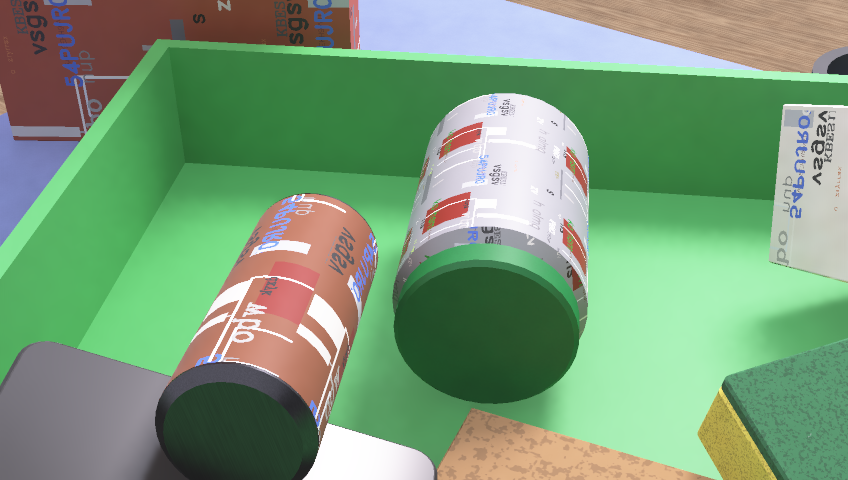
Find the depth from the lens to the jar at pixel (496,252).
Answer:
17.0 inches
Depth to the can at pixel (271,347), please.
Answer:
13.9 inches
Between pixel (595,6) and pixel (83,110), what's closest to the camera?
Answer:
Pixel (83,110)
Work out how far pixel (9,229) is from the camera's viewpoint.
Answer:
23.2 inches
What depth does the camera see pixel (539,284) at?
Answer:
16.9 inches
